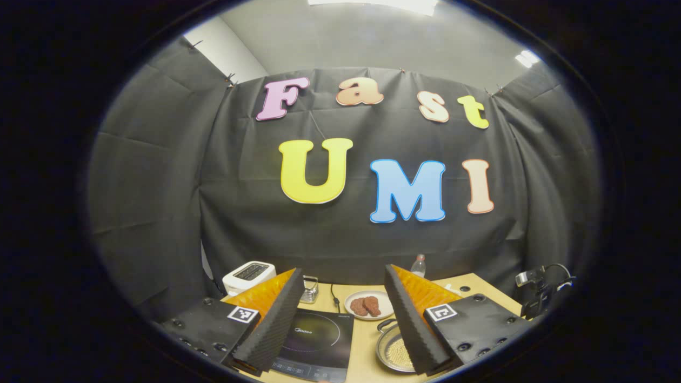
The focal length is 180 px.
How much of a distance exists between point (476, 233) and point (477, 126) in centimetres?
68.8

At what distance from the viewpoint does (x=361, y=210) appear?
2.449ft

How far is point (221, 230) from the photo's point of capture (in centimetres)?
77.8

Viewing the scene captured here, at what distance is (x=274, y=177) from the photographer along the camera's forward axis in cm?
77.8

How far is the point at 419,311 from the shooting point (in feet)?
0.216

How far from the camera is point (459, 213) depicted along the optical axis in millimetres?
683

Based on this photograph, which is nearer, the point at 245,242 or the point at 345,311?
the point at 345,311

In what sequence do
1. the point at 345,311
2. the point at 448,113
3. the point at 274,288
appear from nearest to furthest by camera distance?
the point at 274,288 < the point at 345,311 < the point at 448,113

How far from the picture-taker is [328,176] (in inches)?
30.27

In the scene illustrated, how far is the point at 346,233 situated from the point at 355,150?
42.5 cm

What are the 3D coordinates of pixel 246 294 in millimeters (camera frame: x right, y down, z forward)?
(-65, 81, 85)

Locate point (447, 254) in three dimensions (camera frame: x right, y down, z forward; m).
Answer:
(0.531, 0.352, 0.685)

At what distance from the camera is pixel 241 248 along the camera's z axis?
0.785m

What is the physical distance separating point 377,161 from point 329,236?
43.9 centimetres

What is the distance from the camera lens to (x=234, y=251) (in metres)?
0.781

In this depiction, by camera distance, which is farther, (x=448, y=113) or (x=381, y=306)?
(x=448, y=113)

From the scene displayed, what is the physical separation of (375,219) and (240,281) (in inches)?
24.36

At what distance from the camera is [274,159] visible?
0.790 meters

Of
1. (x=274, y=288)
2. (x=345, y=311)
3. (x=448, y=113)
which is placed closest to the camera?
(x=274, y=288)

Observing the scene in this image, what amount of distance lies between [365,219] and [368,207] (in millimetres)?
64

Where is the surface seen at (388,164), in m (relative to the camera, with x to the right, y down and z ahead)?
(0.213, -0.137, 0.740)

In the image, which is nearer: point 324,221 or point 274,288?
point 274,288

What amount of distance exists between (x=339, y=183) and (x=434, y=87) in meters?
0.912
